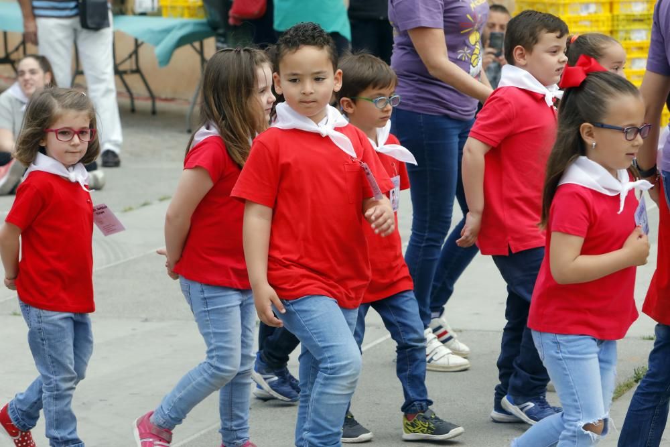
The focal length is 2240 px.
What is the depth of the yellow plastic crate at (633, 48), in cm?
2062.5
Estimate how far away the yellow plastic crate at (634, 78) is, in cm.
2054.7
